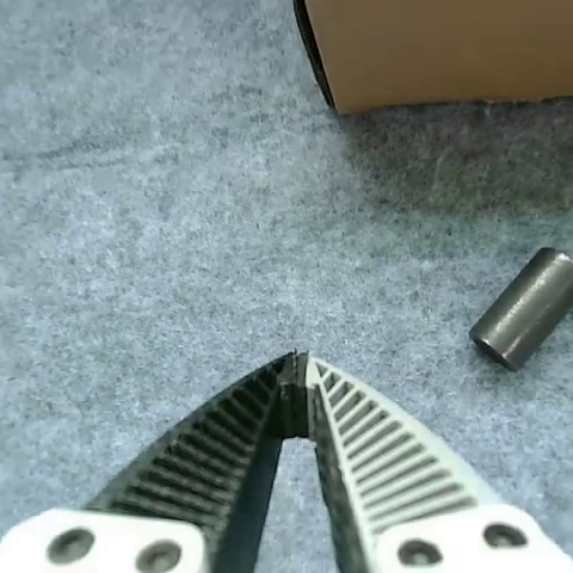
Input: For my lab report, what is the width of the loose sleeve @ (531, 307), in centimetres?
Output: 1.6 cm
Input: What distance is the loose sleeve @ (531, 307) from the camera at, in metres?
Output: 0.151 m
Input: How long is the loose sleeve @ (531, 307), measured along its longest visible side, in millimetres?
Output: 35 mm
